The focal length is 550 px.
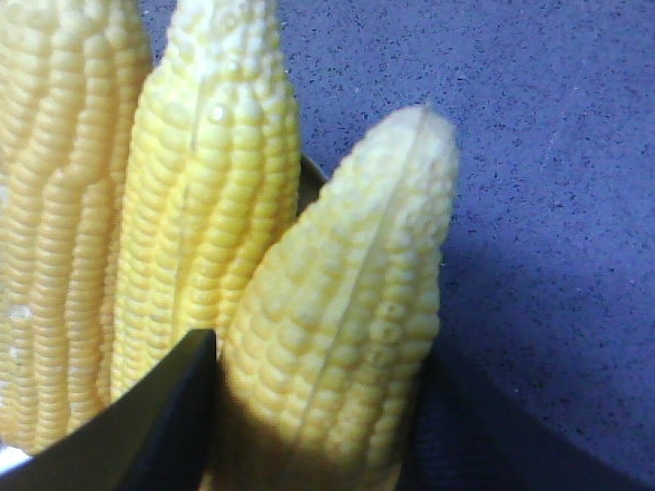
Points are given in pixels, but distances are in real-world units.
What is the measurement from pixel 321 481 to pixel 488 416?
3.8 centimetres

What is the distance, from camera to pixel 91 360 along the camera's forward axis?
0.170m

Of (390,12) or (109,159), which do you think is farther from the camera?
(390,12)

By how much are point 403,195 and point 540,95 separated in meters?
0.265

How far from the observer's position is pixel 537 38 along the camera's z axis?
0.335 metres

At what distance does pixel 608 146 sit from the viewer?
313 mm

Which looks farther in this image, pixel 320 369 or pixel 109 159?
pixel 109 159

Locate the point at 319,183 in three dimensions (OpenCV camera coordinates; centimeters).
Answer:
(-0.3, -1.9, 16.9)

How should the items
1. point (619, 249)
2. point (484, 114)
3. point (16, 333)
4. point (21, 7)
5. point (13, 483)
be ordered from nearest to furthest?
point (13, 483), point (21, 7), point (16, 333), point (619, 249), point (484, 114)

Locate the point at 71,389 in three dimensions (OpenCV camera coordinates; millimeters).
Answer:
(-80, 45, 174)

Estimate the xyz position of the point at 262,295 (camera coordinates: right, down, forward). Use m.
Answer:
(-0.012, 0.010, 0.106)

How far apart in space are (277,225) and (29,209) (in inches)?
2.67

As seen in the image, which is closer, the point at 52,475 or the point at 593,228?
the point at 52,475

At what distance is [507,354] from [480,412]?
207 millimetres

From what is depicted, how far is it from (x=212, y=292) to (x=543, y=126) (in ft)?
0.817

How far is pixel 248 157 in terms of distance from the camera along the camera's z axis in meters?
0.122

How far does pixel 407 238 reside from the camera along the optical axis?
0.095 m

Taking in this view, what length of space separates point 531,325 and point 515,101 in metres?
0.129

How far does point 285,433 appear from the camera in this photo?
0.103 m

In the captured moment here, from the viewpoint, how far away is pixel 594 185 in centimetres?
30.6

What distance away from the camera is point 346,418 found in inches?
3.97

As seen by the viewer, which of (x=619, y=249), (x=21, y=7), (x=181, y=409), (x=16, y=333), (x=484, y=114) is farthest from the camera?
(x=484, y=114)

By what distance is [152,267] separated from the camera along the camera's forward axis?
13.5 centimetres
